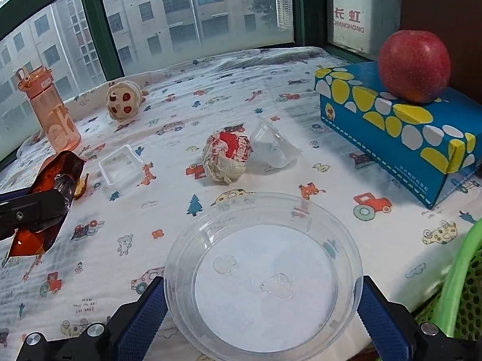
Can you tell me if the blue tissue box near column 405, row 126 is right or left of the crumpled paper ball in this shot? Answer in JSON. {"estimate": "right"}
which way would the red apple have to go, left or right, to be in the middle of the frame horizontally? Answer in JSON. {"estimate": "left"}
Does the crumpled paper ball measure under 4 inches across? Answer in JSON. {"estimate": true}
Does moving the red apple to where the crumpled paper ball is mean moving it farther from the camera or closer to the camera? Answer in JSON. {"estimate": "farther"}
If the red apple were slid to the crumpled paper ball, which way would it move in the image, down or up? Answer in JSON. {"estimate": "down"}
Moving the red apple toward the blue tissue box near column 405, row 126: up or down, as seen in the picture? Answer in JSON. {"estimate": "down"}
